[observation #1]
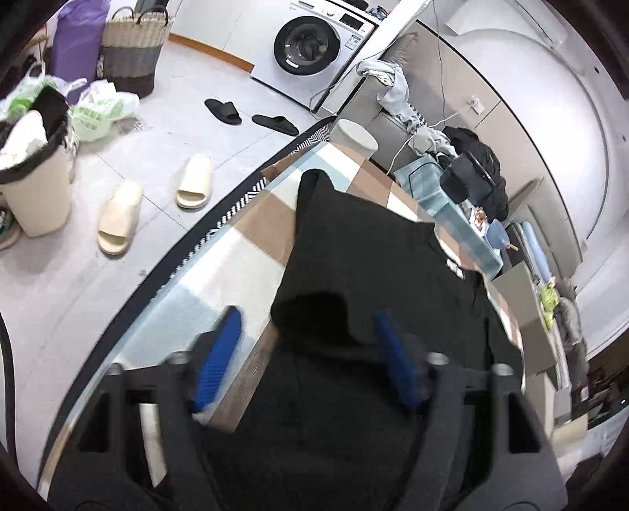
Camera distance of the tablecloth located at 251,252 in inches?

The depth is 9 inches.

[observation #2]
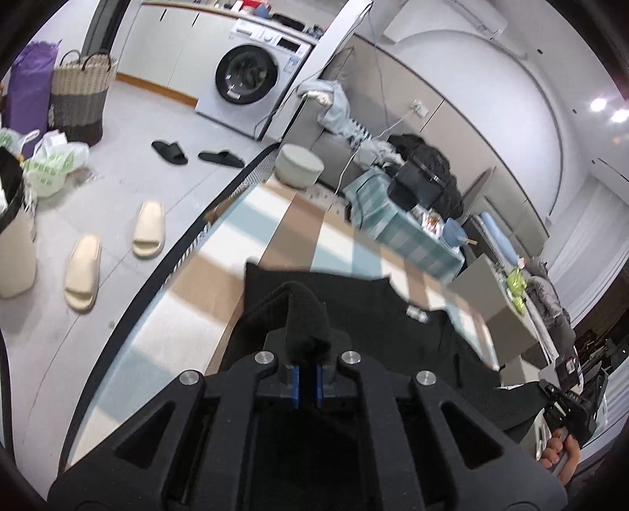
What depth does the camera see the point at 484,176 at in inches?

96 inches.

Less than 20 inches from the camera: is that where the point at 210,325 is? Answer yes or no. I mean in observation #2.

yes

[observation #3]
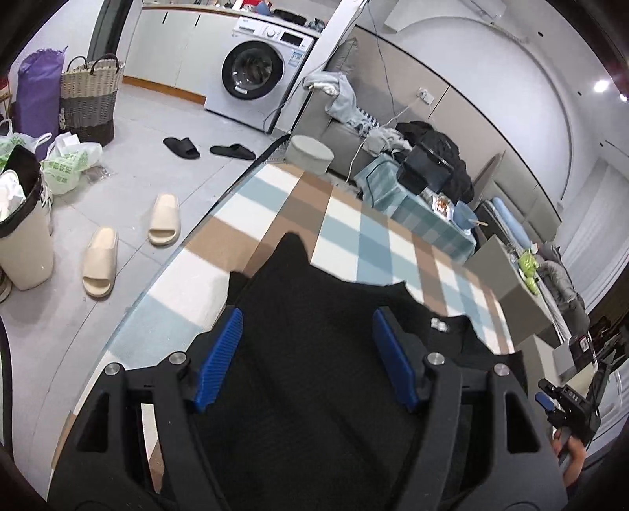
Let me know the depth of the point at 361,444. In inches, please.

The point at 361,444 sits about 6 inches away.

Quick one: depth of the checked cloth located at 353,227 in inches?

I'd say 17 inches.

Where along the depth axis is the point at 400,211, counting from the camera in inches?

It's roughly 45 inches from the lens.

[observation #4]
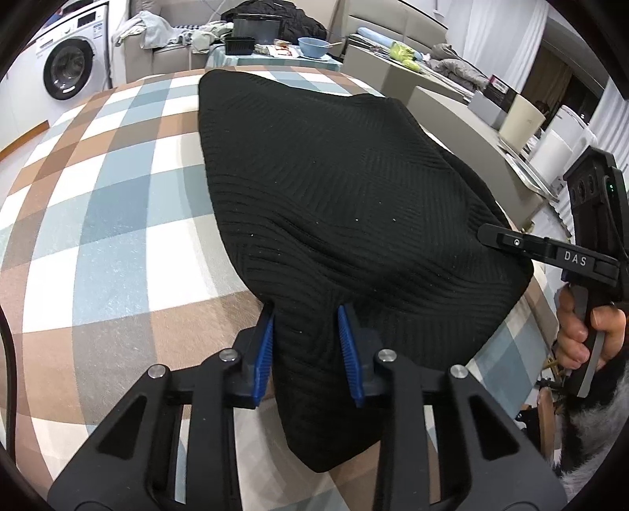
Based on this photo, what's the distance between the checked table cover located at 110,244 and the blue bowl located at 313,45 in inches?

56 inches

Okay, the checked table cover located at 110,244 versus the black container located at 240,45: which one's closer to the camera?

The checked table cover is nearer.

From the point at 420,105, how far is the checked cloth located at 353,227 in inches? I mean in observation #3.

99 inches or so.

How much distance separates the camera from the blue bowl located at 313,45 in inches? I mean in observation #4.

Close to 39 inches.

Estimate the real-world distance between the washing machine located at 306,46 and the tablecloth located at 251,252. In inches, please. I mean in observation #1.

About 84 inches apart.

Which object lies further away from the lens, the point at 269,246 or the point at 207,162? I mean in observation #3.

The point at 207,162 is farther.

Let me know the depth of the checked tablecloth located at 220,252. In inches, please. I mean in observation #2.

The depth is 12 inches.

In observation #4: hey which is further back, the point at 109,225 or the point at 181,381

The point at 109,225 is farther.

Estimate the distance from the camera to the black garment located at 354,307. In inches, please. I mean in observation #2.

About 13 inches.

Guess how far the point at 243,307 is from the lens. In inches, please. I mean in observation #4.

6 inches or so.

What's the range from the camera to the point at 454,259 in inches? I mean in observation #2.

The camera is 48 inches from the point at 454,259.

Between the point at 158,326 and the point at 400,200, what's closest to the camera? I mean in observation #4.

The point at 158,326 is nearer the lens.

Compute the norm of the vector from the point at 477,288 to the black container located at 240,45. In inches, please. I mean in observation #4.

It comes to 54 inches.

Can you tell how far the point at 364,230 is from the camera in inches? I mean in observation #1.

I'd estimate 12 inches.

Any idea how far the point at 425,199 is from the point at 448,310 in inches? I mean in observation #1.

I'd say 39 inches.

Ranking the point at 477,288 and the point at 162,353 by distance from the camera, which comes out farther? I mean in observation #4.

The point at 477,288 lies farther out.

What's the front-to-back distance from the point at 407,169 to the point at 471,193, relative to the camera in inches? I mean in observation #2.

Approximately 51 inches.

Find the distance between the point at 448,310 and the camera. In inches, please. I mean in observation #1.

The point at 448,310 sits about 12 inches away.

